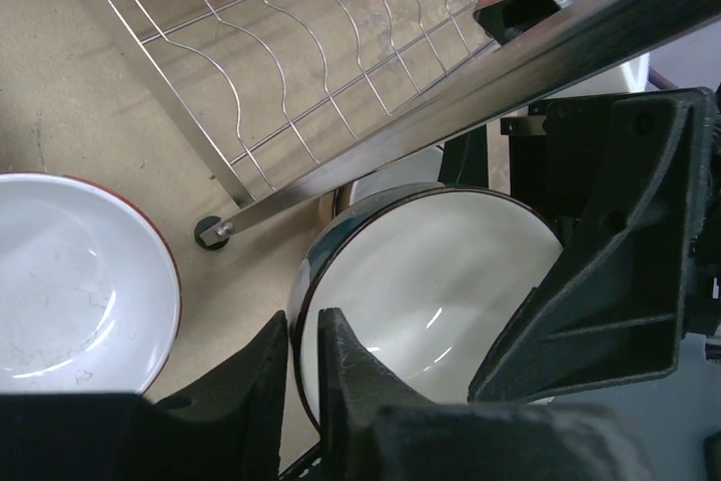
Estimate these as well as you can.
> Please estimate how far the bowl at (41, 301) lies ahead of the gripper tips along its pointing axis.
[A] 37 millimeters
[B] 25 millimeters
A
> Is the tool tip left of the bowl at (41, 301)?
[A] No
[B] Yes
A
